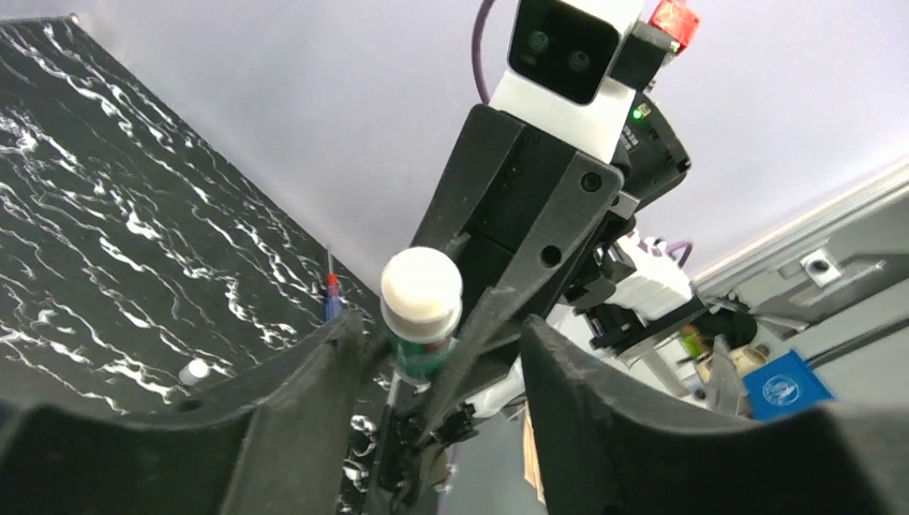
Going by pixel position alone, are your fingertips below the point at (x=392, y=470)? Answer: no
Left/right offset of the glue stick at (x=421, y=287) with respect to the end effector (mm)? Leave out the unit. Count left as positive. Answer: 3
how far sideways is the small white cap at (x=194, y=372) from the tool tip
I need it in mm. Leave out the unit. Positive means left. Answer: 265
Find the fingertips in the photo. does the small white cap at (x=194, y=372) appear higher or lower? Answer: lower
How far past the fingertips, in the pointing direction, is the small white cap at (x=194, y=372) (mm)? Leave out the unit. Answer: 140
